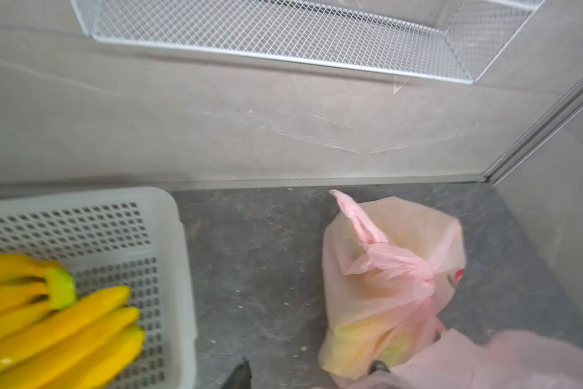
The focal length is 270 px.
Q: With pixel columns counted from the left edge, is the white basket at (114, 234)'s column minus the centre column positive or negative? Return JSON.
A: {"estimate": "negative"}
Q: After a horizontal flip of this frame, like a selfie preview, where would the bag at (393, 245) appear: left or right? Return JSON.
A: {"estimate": "left"}
